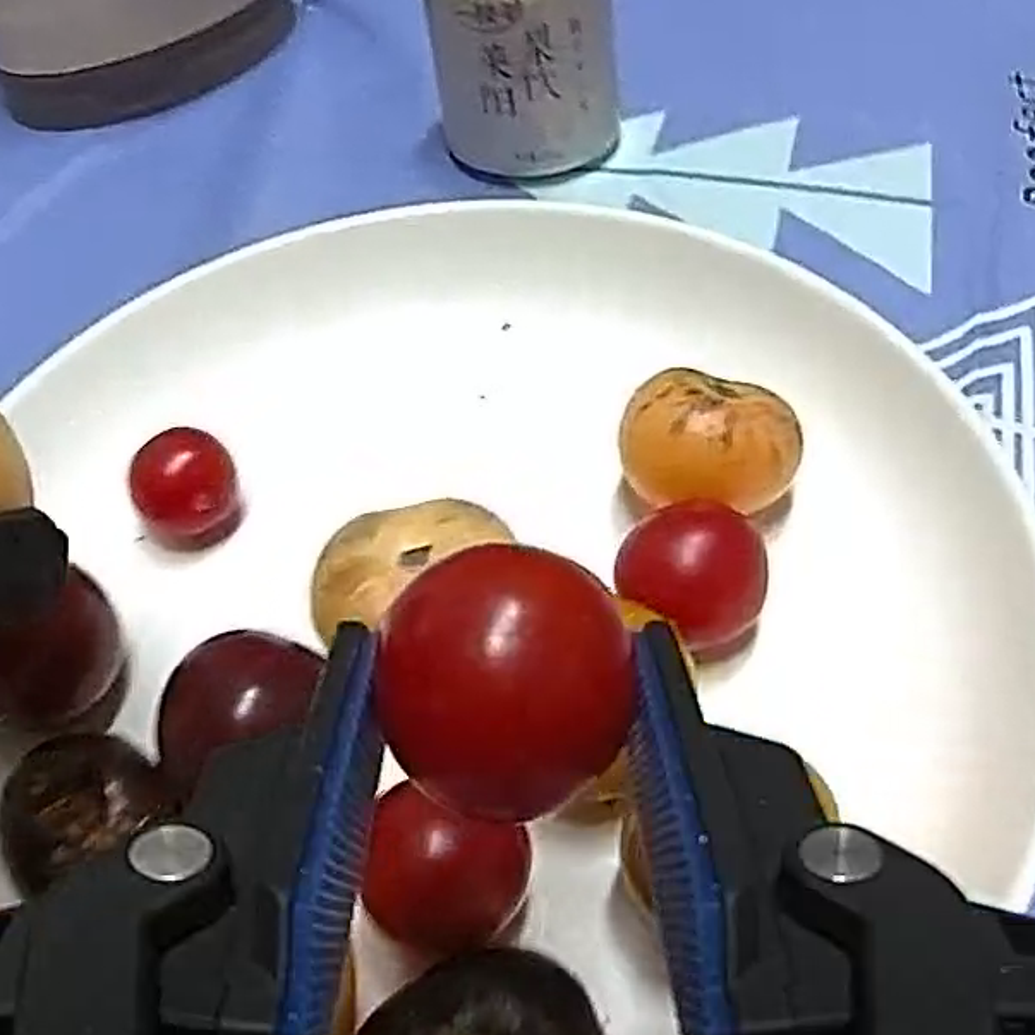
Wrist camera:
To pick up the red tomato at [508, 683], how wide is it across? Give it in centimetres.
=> Best guess: 2.7 cm.
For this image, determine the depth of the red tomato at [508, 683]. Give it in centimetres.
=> Roughly 10.1 cm.
